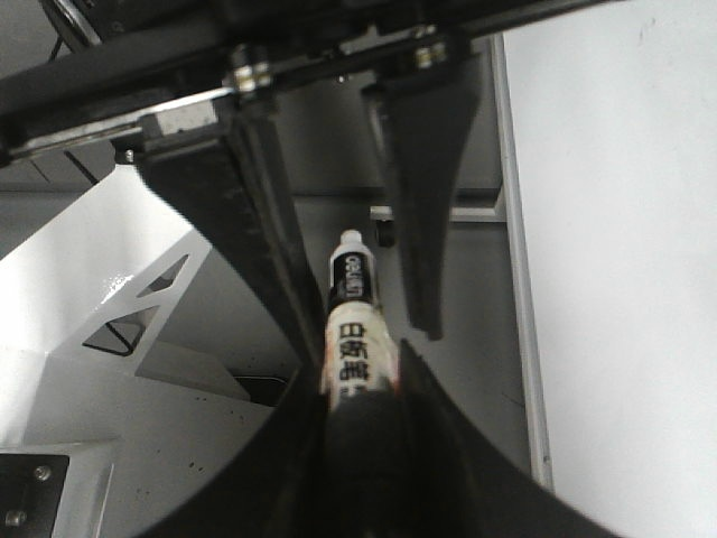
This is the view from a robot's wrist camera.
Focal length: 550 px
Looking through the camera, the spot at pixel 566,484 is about 15.4in away.
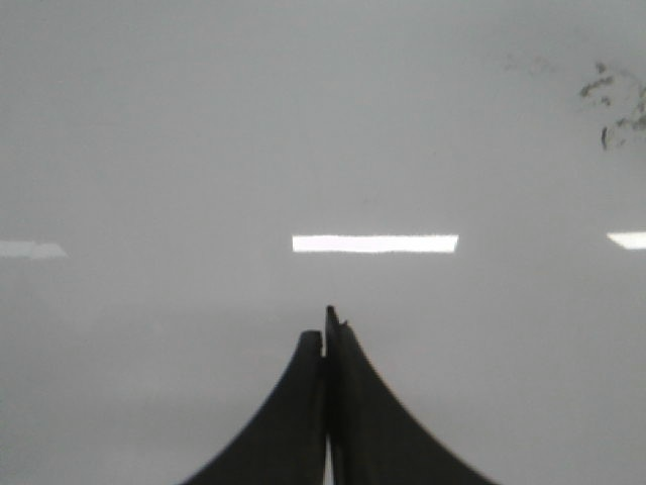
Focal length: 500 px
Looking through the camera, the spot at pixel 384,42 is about 13.4in away.
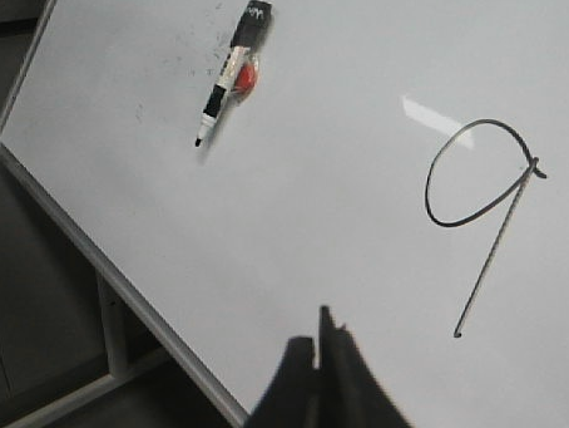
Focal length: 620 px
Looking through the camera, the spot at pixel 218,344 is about 21.3in away.
